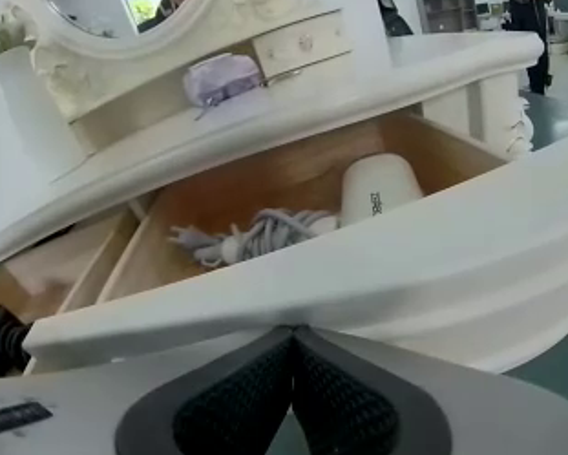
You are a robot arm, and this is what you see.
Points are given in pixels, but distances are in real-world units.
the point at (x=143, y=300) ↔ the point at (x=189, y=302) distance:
0.029 m
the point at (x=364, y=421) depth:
0.071 m
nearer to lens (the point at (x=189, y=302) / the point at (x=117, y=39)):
the point at (x=189, y=302)
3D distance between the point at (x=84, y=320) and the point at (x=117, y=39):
0.601 m
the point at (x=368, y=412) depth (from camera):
0.071 m
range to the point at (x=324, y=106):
0.203 m
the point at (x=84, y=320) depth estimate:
0.142 m
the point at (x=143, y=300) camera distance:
0.135 m
